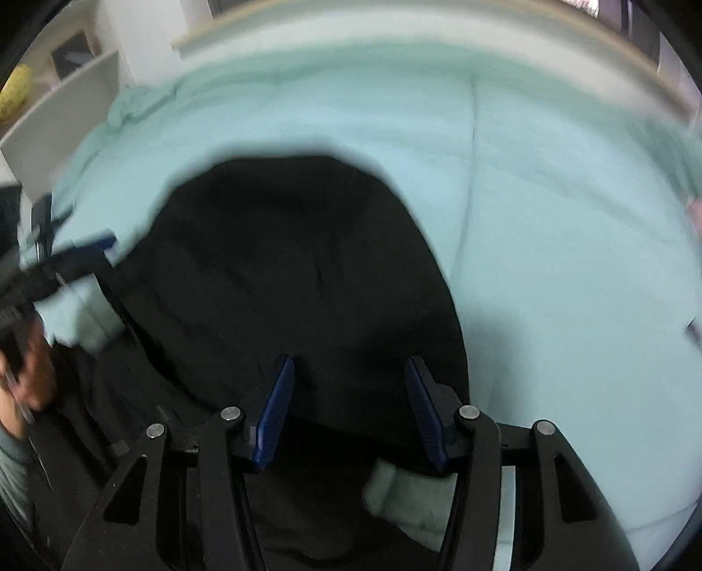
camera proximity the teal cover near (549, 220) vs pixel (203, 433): pixel (203, 433)
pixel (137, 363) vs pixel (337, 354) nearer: pixel (337, 354)
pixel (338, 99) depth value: 0.352 m
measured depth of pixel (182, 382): 0.161 m
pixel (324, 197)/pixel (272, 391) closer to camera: pixel (272, 391)
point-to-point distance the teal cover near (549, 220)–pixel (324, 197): 0.205 m
